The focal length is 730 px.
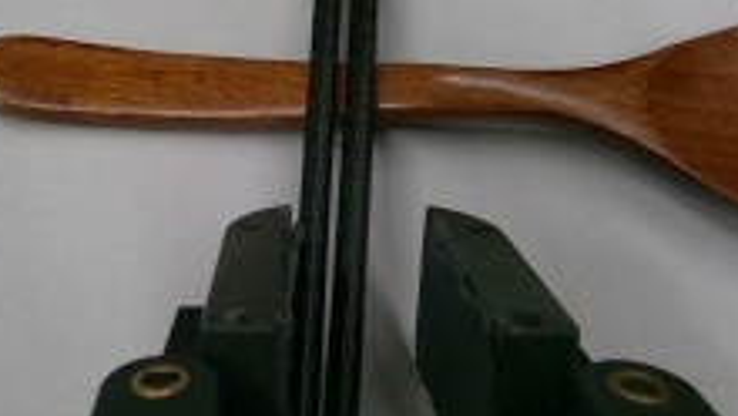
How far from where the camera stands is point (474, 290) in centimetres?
7.9

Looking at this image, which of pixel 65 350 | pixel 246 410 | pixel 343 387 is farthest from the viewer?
pixel 65 350

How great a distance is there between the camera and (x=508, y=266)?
83mm

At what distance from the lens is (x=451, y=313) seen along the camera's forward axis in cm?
8.3

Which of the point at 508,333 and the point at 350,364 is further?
the point at 350,364

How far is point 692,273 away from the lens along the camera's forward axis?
12.5 centimetres

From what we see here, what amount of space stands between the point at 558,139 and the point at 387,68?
0.034m

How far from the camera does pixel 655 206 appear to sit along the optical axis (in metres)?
0.130

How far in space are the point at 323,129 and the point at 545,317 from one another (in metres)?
0.058

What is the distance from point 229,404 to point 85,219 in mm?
71

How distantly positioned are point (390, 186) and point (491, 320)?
0.187 feet

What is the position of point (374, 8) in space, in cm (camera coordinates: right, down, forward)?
(0.1, -3.4, 12.4)

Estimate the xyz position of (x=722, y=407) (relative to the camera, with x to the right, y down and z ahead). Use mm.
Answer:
(53, 30, 116)

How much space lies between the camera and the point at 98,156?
12.9 cm

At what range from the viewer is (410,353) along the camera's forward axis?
0.355 ft

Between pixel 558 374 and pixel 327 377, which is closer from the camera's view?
pixel 558 374

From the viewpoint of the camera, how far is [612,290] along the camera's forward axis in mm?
123

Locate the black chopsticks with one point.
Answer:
[343,25]

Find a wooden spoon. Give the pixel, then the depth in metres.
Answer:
(511, 102), 0.124 metres
